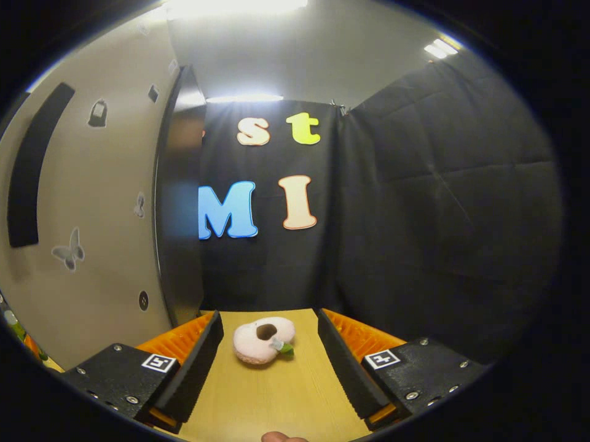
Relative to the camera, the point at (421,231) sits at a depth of 57.4 cm.
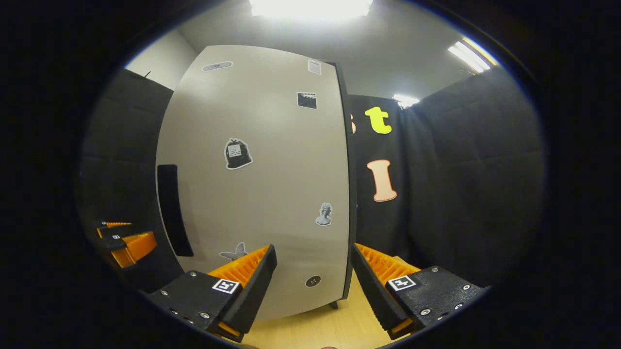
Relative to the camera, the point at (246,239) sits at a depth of 20.4 cm.
